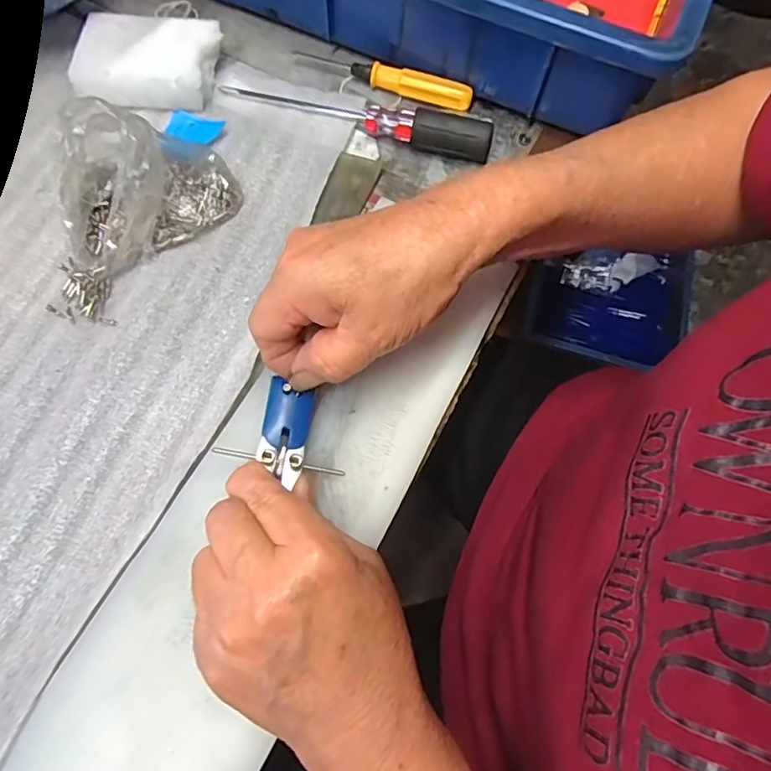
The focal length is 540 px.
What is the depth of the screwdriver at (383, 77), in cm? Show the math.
Edge pixels: (292, 52), (472, 100)
Real size parallel to the image plane ≈ 12.3 cm
Apparent size = √((472 - 292)² + (100 - 52)²) = 186 px
Distance = focal length × real size / apparent size = 540 × 12.3 / 186 = 35.7 cm
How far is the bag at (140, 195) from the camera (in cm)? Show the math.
Edge pixels: (98, 98), (98, 321)
Real size parallel to the image plane ≈ 11.6 cm
Apparent size = 321 - 98 = 223 px
Distance = focal length × real size / apparent size = 540 × 11.6 / 223 = 28.1 cm
